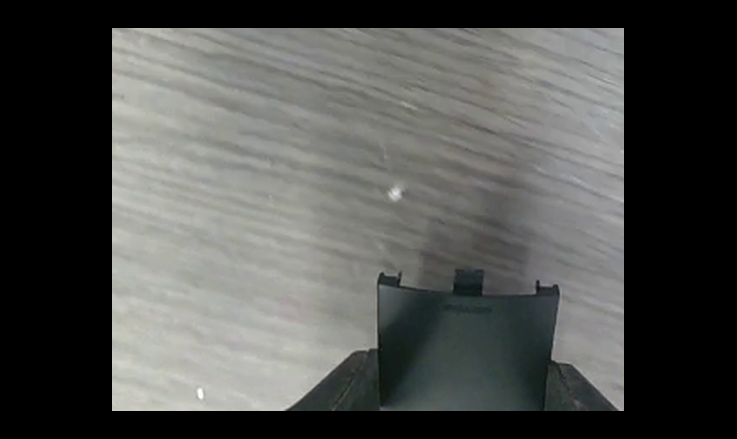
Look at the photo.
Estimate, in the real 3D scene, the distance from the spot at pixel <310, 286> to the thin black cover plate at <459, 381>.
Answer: about 0.044m
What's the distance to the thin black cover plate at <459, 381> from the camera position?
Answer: about 0.140m
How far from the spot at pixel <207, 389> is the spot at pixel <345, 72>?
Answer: about 0.092m
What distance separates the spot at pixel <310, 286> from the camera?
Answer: about 0.162m
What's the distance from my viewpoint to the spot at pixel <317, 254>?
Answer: about 0.159m
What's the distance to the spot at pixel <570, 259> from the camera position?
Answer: about 0.150m
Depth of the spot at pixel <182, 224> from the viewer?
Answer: about 0.160m
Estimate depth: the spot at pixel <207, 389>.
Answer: about 0.178m
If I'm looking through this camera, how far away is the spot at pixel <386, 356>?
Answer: about 0.142m
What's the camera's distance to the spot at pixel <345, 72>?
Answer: about 0.141m
